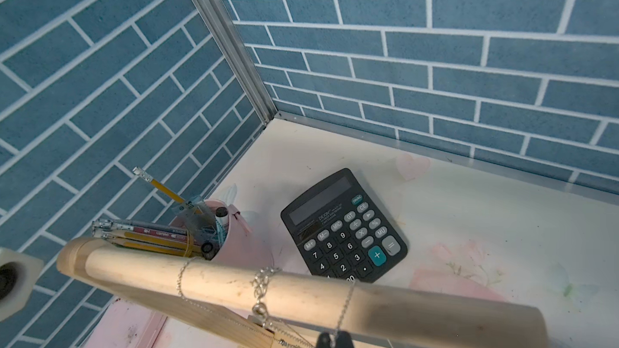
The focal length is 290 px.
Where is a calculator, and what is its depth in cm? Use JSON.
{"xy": [350, 244], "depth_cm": 38.1}
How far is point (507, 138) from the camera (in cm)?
39.0
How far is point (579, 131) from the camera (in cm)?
33.1
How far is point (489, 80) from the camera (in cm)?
34.6
